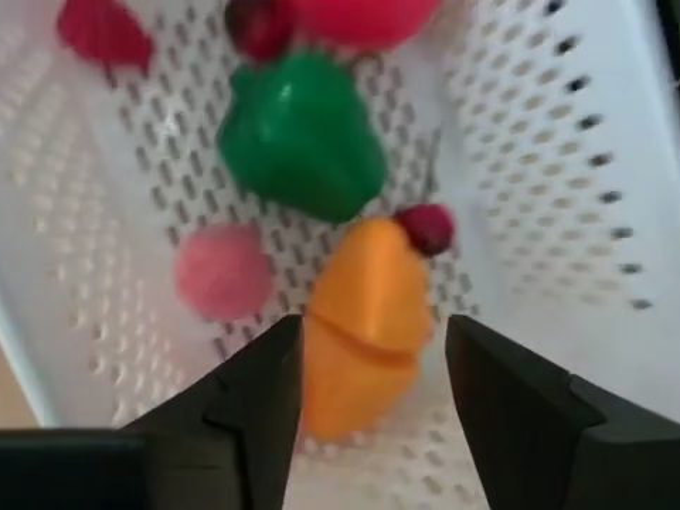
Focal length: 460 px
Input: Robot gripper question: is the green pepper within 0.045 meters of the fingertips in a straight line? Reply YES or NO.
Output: NO
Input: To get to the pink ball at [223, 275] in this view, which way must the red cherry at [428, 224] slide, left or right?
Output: left
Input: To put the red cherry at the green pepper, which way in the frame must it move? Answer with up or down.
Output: up
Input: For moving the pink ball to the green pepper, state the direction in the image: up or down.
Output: up
